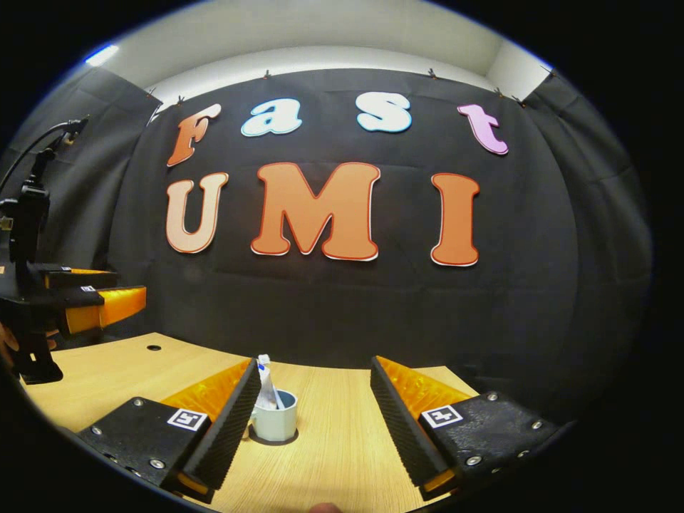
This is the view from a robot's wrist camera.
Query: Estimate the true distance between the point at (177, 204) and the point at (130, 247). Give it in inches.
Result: 13.2
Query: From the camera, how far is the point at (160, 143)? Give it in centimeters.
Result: 61.7
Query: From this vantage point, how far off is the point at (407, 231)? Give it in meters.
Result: 0.546
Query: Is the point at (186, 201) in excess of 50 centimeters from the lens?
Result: Yes.
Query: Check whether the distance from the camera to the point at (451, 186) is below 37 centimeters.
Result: No.
